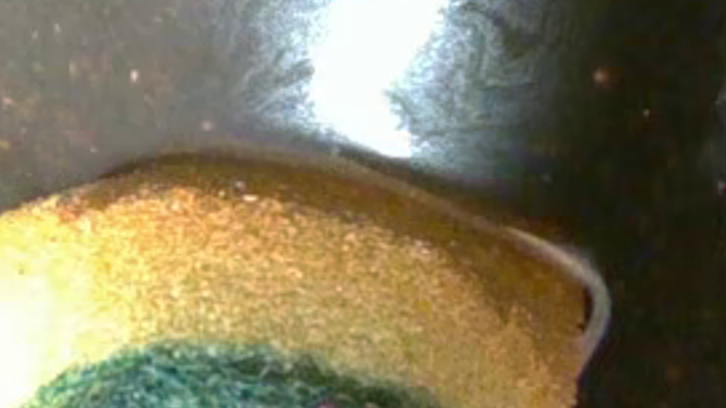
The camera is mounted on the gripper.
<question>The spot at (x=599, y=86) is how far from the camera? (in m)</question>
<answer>0.076 meters</answer>
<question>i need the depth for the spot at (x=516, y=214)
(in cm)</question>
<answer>8.1 centimeters</answer>
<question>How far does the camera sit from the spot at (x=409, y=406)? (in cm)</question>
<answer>7.4 centimeters</answer>
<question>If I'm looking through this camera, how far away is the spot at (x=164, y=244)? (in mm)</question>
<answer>76 millimeters</answer>
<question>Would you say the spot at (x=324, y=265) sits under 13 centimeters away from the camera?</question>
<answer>Yes</answer>
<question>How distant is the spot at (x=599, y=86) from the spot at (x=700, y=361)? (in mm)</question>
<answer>27 millimeters</answer>
